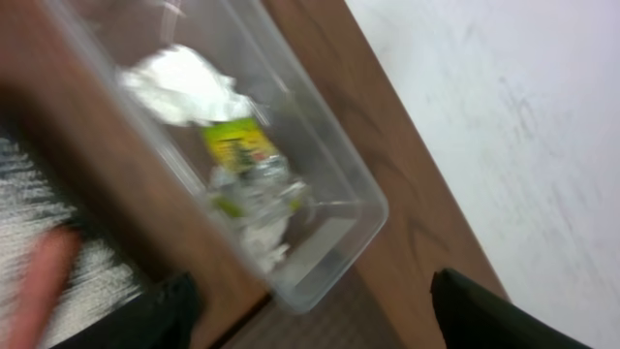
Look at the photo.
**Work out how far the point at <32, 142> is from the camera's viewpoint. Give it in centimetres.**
Its depth is about 24.8 cm.

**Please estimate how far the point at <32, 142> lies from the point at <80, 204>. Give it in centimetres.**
I'd say 5.9 cm.

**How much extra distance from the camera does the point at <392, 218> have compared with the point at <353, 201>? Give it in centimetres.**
About 11.7 cm.

